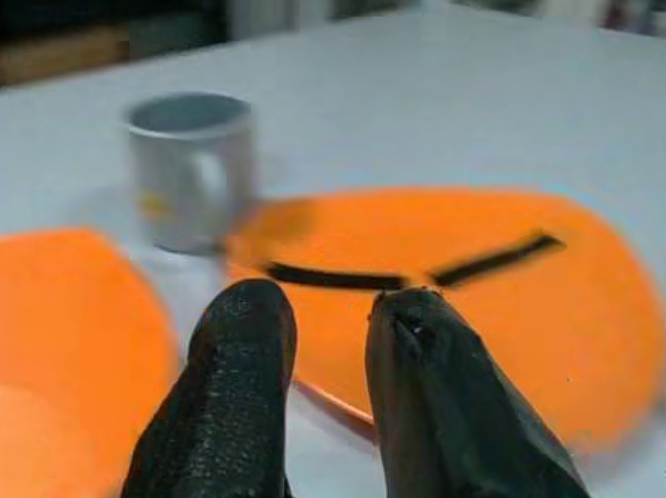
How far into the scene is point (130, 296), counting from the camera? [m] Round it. About 0.25 meters from the camera.
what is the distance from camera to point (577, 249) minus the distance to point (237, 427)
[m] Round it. The gap is 0.30 meters.
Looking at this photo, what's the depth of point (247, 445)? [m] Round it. Roughly 0.06 meters from the viewpoint.
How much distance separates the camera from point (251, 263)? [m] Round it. Its depth is about 0.34 meters.
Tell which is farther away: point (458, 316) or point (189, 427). Probably point (458, 316).
